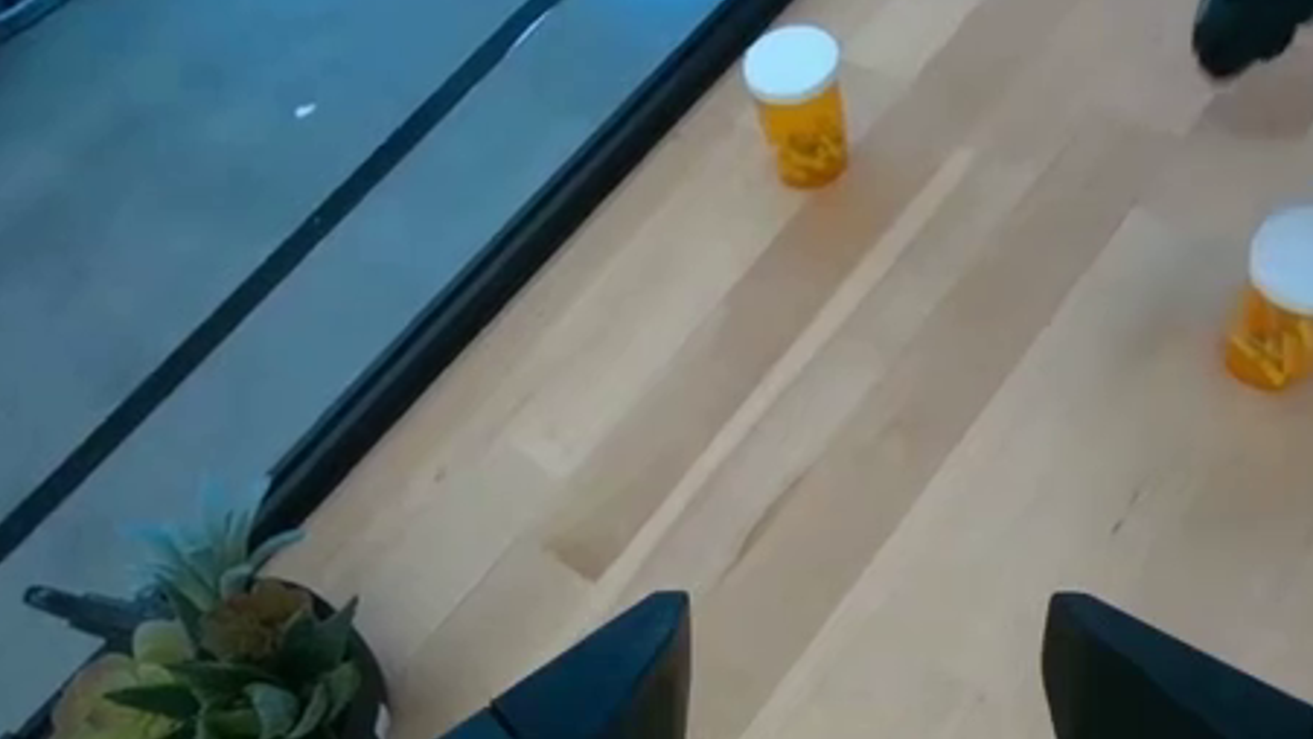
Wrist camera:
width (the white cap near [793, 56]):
0.044 m
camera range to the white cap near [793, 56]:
0.441 m
